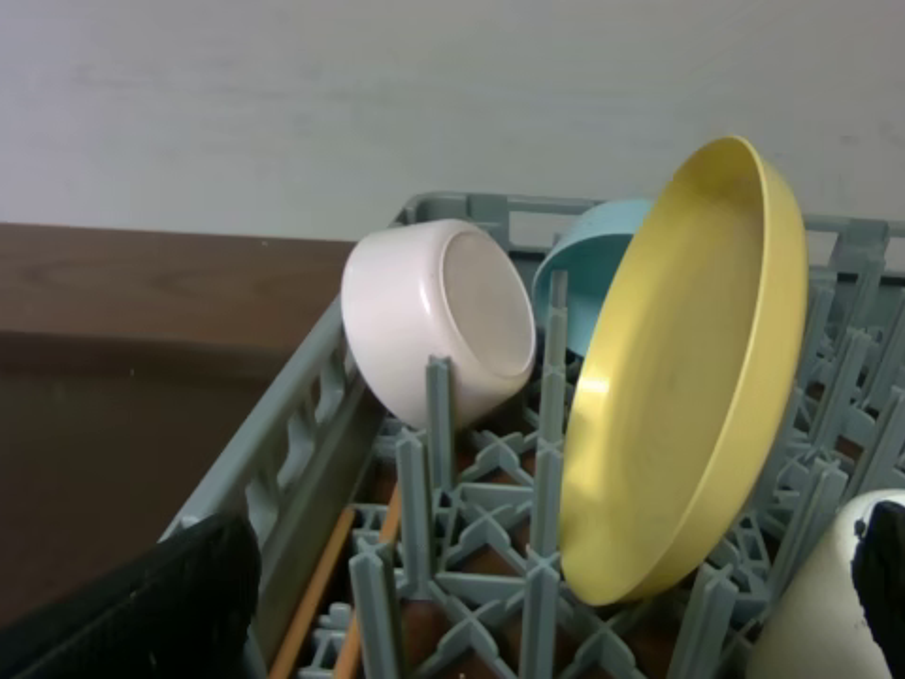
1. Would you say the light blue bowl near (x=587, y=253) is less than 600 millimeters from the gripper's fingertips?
yes
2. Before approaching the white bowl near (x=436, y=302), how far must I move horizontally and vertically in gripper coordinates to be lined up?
Go 52 millimeters left and 33 millimeters down.
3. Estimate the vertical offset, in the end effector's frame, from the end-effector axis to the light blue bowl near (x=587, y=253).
Go 32 millimeters down.
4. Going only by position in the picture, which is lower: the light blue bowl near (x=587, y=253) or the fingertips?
The fingertips are lower in the picture.
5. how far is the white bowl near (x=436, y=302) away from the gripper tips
Close to 203 millimeters.
